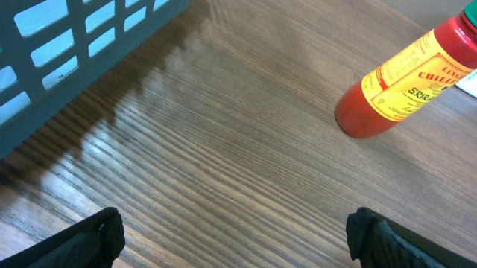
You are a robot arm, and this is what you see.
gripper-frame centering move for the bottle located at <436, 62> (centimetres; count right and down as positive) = +16, -4
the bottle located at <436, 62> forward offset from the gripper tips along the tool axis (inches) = 5
